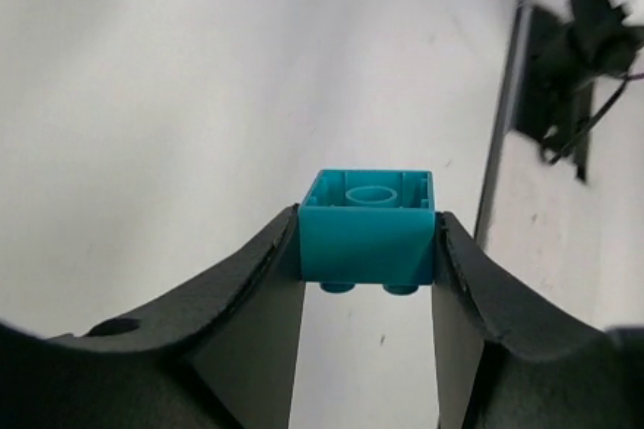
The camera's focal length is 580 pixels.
The cyan lego brick less wide than 15 mm? Yes or no?
No.

what is distance of the cyan lego brick to the camera
Approx. 129 mm.

